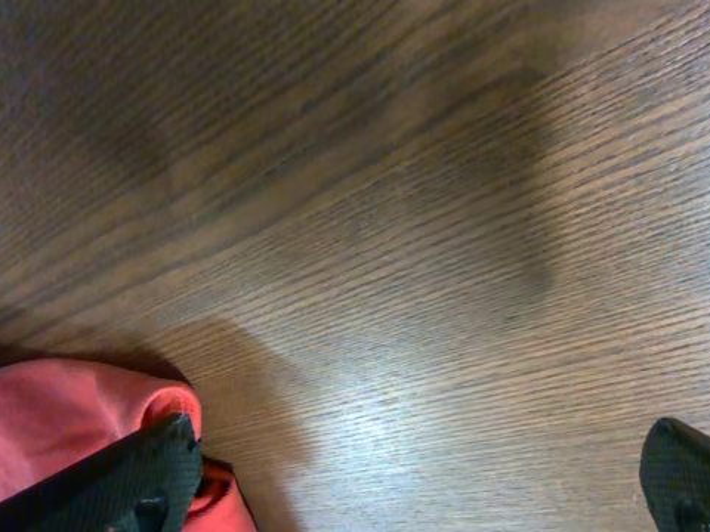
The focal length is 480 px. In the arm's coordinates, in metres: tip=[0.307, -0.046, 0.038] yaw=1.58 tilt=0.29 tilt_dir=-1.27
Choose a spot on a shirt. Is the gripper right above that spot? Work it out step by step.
Shirt: at (40, 430)
Where the gripper would land: (469, 305)
Error right in the image: about -0.177 m
Error up in the image: about -0.086 m
Image right, in the arm's axes = (cos(yaw), sin(yaw)) = (cos(1.58), sin(1.58)) = (-0.009, 1.000)
Image up, in the arm's axes = (-sin(yaw), cos(yaw)) = (-1.000, -0.009)
Move = error right * image right + error up * image up = -0.177 * (-0.009, 1.000) + (-0.086) * (-1.000, -0.009) = (0.088, -0.176) m
Goal = tip + move = (0.307, -0.046) + (0.088, -0.176) = (0.395, -0.222) m
Length of the move = sqrt(0.088^2 + (-0.176)^2) = 0.197 m
Lined up (within 0.02 m)? 0.197 >= 0.02, so no
